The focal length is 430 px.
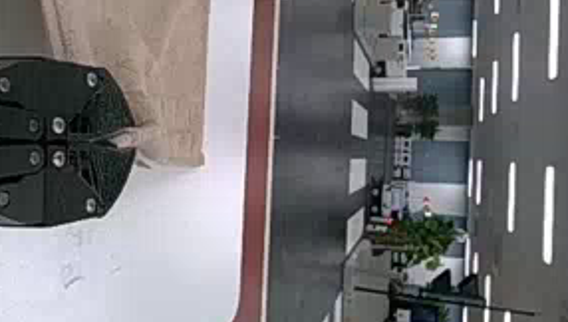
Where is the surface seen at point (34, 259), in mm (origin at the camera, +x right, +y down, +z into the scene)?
(-179, 70, 309)

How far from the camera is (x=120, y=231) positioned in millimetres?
390

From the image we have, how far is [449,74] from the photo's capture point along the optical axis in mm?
12165

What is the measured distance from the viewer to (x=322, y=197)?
4.957 metres

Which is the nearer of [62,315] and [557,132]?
[62,315]

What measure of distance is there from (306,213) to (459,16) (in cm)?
952.4

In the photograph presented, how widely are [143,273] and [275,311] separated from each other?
3.265 meters

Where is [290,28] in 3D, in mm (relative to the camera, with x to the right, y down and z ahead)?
(57, -1117, 3592)

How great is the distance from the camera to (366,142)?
8.290 metres

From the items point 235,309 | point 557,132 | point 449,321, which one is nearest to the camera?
point 235,309

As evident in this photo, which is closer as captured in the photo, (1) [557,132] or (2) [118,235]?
(2) [118,235]

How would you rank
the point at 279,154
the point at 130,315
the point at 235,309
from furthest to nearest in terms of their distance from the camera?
the point at 279,154
the point at 235,309
the point at 130,315

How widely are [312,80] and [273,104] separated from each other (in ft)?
4.163

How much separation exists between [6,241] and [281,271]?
3.448m

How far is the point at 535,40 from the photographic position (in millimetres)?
6685

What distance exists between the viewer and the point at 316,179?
4.647 metres

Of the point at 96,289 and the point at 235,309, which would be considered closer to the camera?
the point at 96,289

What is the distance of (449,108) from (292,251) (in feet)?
32.229

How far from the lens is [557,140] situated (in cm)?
540.3

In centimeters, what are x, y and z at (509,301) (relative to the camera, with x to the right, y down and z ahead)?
(399.4, 247.9, 778.4)

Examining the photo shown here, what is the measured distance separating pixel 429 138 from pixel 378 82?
431.3cm

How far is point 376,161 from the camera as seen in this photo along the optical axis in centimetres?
978.8

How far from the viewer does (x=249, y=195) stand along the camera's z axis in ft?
9.451
